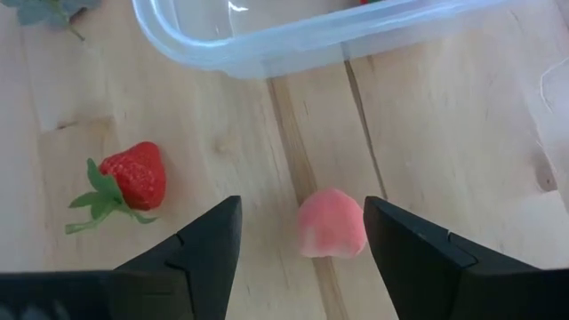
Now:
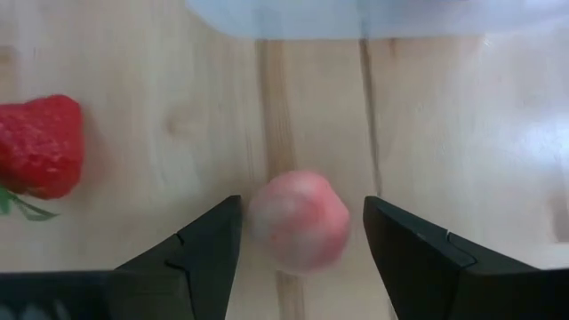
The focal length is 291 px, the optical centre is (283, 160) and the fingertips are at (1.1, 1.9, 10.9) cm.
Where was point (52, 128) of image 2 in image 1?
[146, 163]
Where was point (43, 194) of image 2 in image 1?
[147, 205]
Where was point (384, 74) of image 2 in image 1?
[367, 84]
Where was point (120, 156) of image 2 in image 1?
[187, 174]
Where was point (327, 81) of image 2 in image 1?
[324, 97]
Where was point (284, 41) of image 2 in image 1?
[286, 75]
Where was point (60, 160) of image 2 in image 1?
[154, 182]
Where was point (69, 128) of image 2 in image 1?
[155, 161]
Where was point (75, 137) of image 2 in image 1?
[159, 166]
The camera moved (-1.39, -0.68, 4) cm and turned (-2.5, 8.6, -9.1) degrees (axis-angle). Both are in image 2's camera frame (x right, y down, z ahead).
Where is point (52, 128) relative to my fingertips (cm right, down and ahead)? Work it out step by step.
Same point in image 1: (146, 163)
Lens distortion: small
Corrected for the turn = (146, 163) rotated by (2.5, -8.6, 9.1) degrees = (90, 123)
Shift in x = 90 - 52 = 38 px
Pixels from centre = 90 - 283 = -193 px
Depth = (focal length * move right - pixels from centre * move ahead) / shift = (291 * (-1.39) - (-193) * 4) / 38 = (-404.49 - (-772)) / 38 = 367.51 / 38 = 9.7 cm
Right of the camera = (x - centre x) * depth / focal length = (52 - 283) * 9.7 / 291 = -7.7 cm
Down from the camera = (y - centre y) * depth / focal length = (128 - 160) * 9.7 / 291 = -1.1 cm
Offset = (right, down, depth) - fingertips = (-7.7, -1.1, 9.7) - (1.1, 1.9, 10.9) = (-8.8, -3.0, -1.2) cm
Would the fingertips close on that exact spot? no
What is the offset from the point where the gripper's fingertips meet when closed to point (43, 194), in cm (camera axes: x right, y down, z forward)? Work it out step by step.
Same point in image 1: (147, 205)
Lens distortion: small
Corrected for the turn = (147, 205) rotated by (2.5, -8.6, 9.1) degrees = (85, 168)
Shift in x = 85 - 43 = 42 px
Pixels from centre = 85 - 283 = -198 px
Depth = (focal length * move right - pixels from centre * move ahead) / shift = (291 * (-1.39) - (-198) * 4) / 42 = (-404.49 - (-792)) / 42 = 387.51 / 42 = 9.2 cm
Right of the camera: about -7.8 cm
Down from the camera: about 1.1 cm
Offset = (right, down, depth) - fingertips = (-7.8, 1.1, 9.2) - (1.1, 1.9, 10.9) = (-8.9, -0.8, -1.7) cm
Would the fingertips close on that exact spot? no
